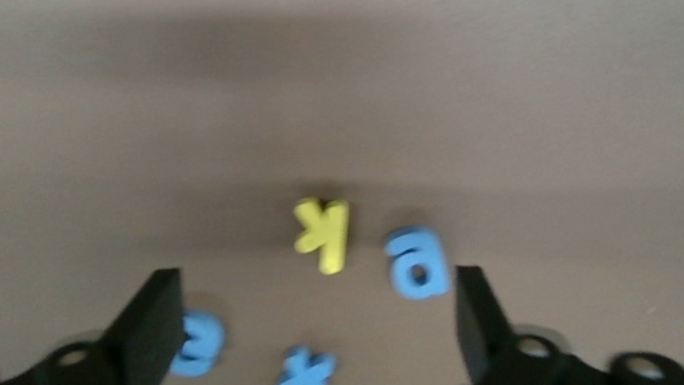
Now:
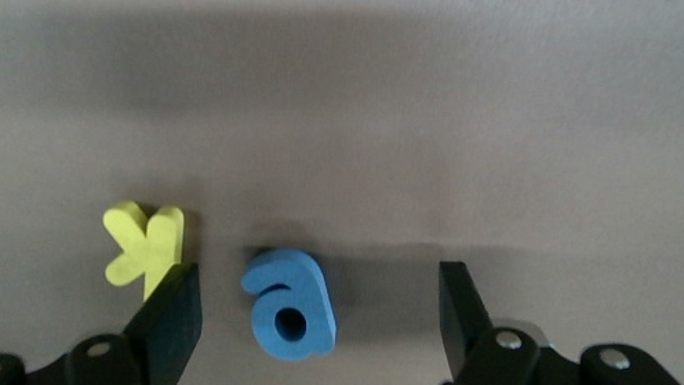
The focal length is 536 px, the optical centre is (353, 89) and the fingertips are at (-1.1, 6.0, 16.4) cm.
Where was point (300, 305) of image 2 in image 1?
[425, 261]
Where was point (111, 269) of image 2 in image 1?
[301, 241]
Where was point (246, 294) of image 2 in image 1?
[386, 256]
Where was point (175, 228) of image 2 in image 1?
[344, 213]
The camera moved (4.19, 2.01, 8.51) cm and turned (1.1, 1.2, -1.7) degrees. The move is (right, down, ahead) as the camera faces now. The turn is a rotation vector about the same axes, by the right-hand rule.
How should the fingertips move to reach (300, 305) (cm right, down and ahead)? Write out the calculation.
Same point in image 1: (425, 261)
Lens distortion: small
Corrected for the turn = (425, 261) rotated by (-1.1, -1.2, 1.7) degrees = (409, 274)
Disparity in x = 409 - 300 = 109 px
Pixels from centre = 409 - 353 = 56 px
Depth = (focal length * move right - pixels from centre * move ahead) / disparity = (536 * 4.19 - 56 * 8.51) / 109 = (2245.84 - 476.56) / 109 = 1769.28 / 109 = 16.2 cm
Right of the camera = (x - centre x) * depth / focal length = (300 - 353) * 16.2 / 536 = -1.6 cm
Down from the camera = (y - centre y) * depth / focal length = (305 - 89) * 16.2 / 536 = 6.5 cm
Offset = (right, down, depth) - fingertips = (-1.6, 6.5, 16.2) - (-1.1, 6.0, 16.4) = (-0.5, 0.5, -0.2) cm
Between the fingers? yes
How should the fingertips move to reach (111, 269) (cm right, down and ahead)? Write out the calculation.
Same point in image 1: (301, 241)
Lens distortion: small
Corrected for the turn = (301, 241) rotated by (-1.1, -1.2, 1.7) degrees = (285, 251)
Disparity in x = 285 - 111 = 174 px
Pixels from centre = 285 - 353 = -68 px
Depth = (focal length * move right - pixels from centre * move ahead) / disparity = (536 * 4.19 - (-68) * 8.51) / 174 = (2245.84 - (-578.68)) / 174 = 2824.52 / 174 = 16.2 cm
Right of the camera = (x - centre x) * depth / focal length = (111 - 353) * 16.2 / 536 = -7.3 cm
Down from the camera = (y - centre y) * depth / focal length = (269 - 89) * 16.2 / 536 = 5.4 cm
Offset = (right, down, depth) - fingertips = (-7.3, 5.4, 16.2) - (-1.1, 6.0, 16.4) = (-6.2, -0.6, -0.2) cm
Between the fingers? no
